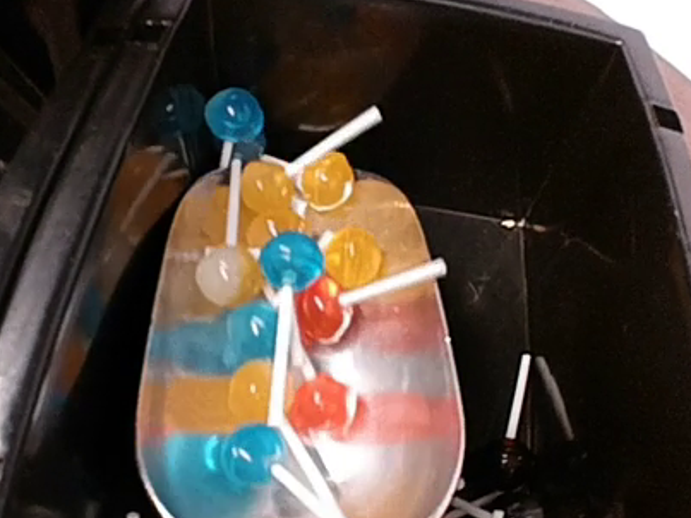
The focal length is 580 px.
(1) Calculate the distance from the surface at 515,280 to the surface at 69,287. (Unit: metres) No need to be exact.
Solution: Looks like 0.13 metres.
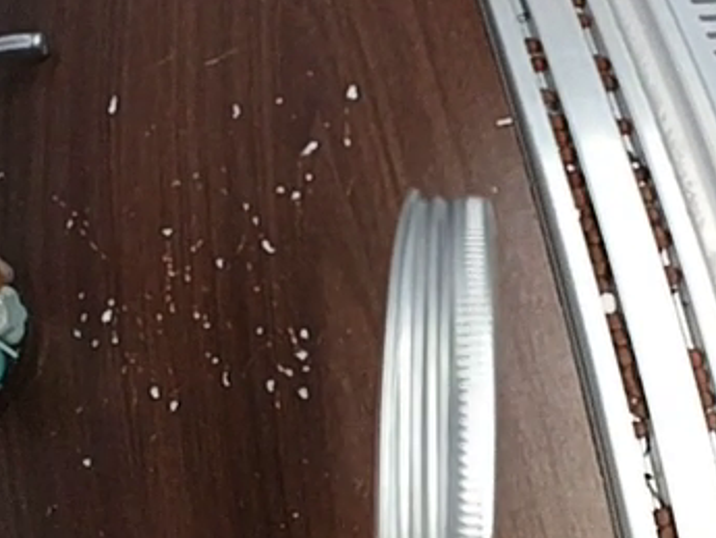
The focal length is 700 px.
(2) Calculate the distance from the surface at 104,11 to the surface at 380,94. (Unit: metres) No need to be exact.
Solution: Looks like 0.16 metres.
